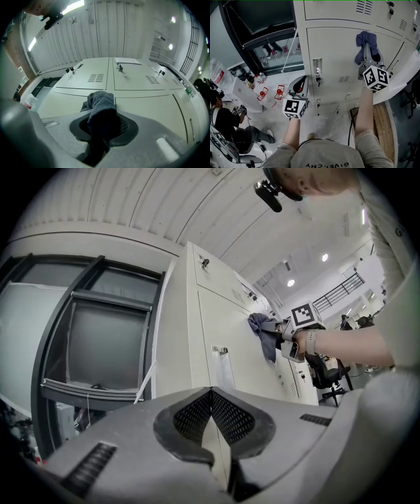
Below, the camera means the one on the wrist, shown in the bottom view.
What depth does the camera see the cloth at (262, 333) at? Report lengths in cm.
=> ~33.2 cm.
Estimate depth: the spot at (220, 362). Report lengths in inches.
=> ~7.2 in.
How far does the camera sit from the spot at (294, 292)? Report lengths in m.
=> ~4.614 m.
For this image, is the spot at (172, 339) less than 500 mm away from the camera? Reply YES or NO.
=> YES.
